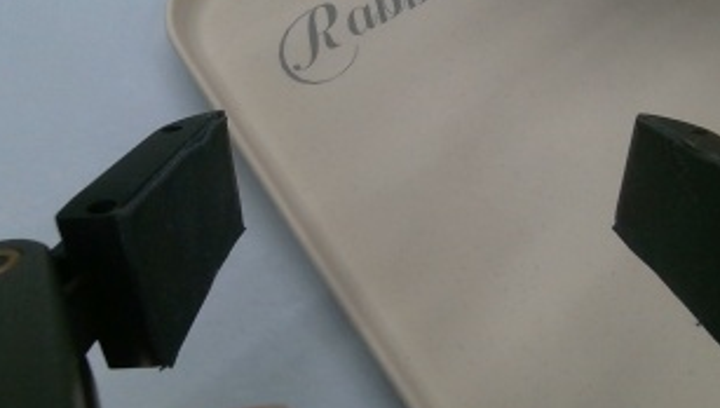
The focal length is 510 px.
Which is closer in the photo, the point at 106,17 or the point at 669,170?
the point at 669,170

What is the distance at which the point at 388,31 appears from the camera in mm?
197

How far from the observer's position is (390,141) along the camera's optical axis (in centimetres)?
18.1

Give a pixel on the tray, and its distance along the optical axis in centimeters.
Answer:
[491, 144], 18.0 centimeters

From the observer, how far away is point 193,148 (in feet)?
0.293

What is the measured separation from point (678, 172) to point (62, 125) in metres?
0.191

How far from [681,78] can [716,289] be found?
14.6cm

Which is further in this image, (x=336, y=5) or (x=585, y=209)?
(x=336, y=5)

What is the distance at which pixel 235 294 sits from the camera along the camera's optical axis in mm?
164

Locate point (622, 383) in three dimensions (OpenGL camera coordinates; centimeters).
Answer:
(8.1, -5.5, -15.2)

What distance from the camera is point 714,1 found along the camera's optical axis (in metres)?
0.203

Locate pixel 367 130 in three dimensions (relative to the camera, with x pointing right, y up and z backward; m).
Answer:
(0.003, 0.027, -0.182)

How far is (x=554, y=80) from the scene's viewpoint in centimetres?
19.0

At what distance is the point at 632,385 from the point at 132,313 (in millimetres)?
144

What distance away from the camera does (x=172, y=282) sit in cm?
8.3

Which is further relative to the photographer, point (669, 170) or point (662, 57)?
point (662, 57)

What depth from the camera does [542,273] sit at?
16.4 centimetres

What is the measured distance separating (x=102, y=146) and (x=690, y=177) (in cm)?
17.7
